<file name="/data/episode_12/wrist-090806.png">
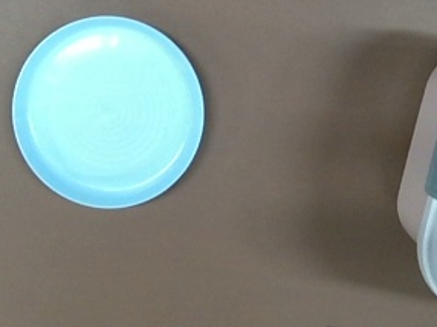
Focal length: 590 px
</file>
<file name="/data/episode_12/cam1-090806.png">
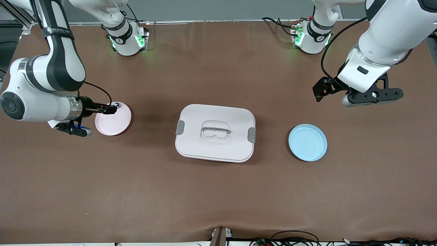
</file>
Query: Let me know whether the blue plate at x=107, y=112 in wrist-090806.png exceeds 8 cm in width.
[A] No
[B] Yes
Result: B
